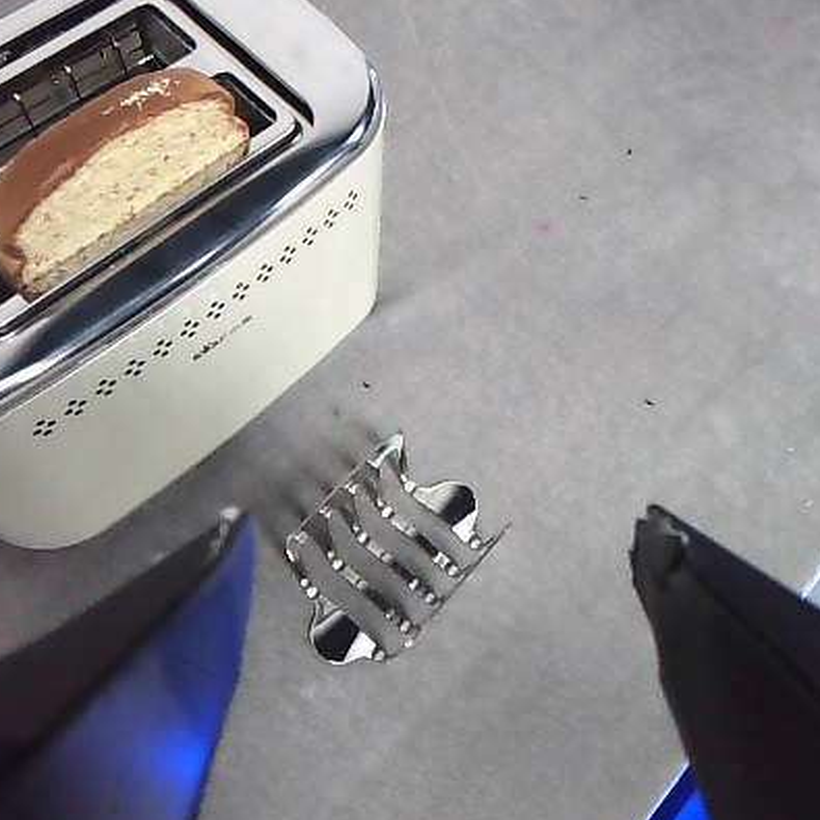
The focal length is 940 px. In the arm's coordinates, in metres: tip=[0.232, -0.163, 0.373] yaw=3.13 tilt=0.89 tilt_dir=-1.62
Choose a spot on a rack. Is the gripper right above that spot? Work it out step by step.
Rack: pixel (383, 547)
Going straight down, the gripper lands at: (414, 795)
Gap right in the picture ≈ -0.018 m
Gap up in the picture ≈ 0.119 m
Picture right, in the arm's axes = (cos(yaw), sin(yaw)) = (cos(3.13), sin(3.13)) = (-1.000, 0.012)
Picture up, in the arm's axes = (-sin(yaw), cos(yaw)) = (-0.012, -1.000)
Move = gap right × picture right + gap up × picture up = -0.018 × (-1.000, 0.012) + 0.119 × (-0.012, -1.000) = (0.017, -0.119) m
Target = tip + move = (0.232, -0.163) + (0.017, -0.119) = (0.249, -0.282) m
Length of the move = √(0.017² + (-0.119)²) = 0.120 m
Lined up (within 0.02 m)? 0.120 ≥ 0.02, so no
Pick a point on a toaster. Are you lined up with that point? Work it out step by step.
Toaster: pixel (183, 345)
Going straight down, the gripper lands at: (414, 795)
Gap right in the picture ≈ -0.100 m
Gap up in the picture ≈ 0.157 m
Picture right, in the arm's axes = (cos(yaw), sin(yaw)) = (cos(3.13), sin(3.13)) = (-1.000, 0.012)
Picture up, in the arm's axes = (-sin(yaw), cos(yaw)) = (-0.012, -1.000)
Move = gap right × picture right + gap up × picture up = -0.100 × (-1.000, 0.012) + 0.157 × (-0.012, -1.000) = (0.098, -0.158) m
Target = tip + move = (0.232, -0.163) + (0.098, -0.158) = (0.330, -0.321) m
Length of the move = √(0.098² + (-0.158)²) = 0.186 m
Lined up (within 0.02 m)? 0.186 ≥ 0.02, so no
